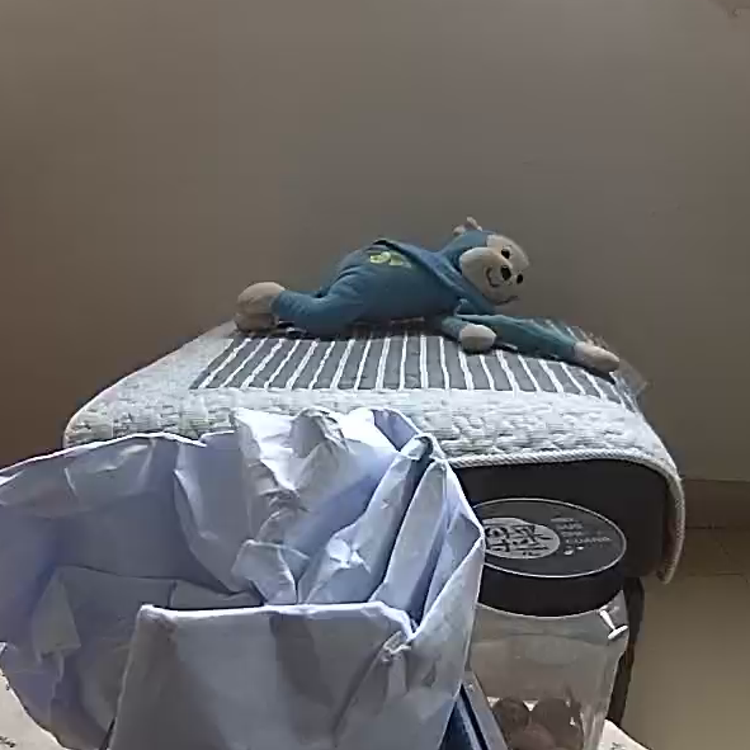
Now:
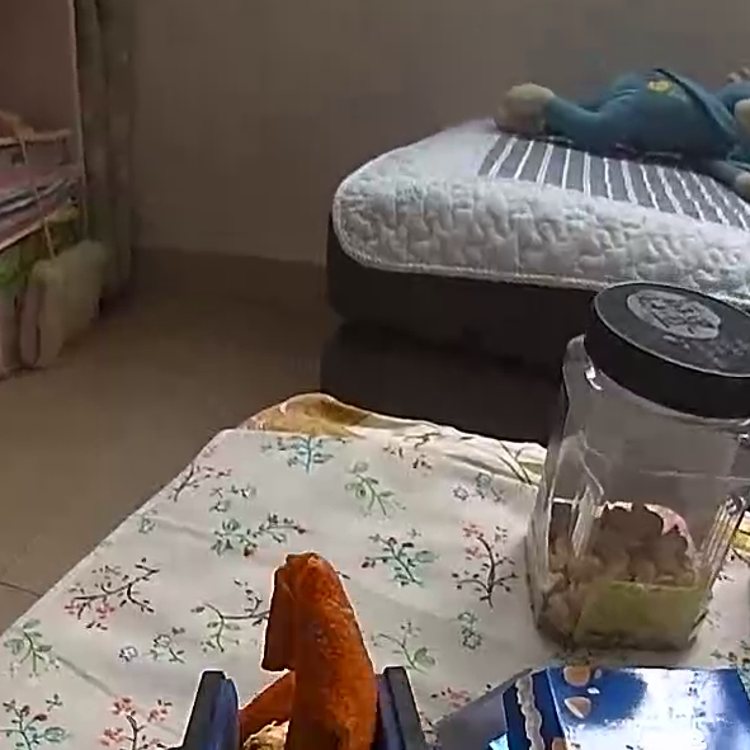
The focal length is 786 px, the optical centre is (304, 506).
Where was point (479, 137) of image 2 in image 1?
[213, 345]
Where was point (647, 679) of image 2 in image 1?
out of view
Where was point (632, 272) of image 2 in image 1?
hidden
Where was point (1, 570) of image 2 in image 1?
out of view
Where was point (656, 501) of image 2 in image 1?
hidden
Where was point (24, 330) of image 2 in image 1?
out of view
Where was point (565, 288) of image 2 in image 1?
hidden
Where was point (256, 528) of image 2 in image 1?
out of view
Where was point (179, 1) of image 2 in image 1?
out of view
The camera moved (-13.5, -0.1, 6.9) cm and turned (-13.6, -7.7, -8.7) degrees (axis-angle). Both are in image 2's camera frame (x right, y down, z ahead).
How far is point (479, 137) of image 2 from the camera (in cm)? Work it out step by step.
Match in image 1: (213, 345)
Lens distortion: too large to triangulate
Depth by eye ≈ 78.7 cm
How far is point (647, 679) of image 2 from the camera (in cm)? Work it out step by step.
Match in image 1: out of view, so can't triangulate
Depth by eye ≈ 28.8 cm
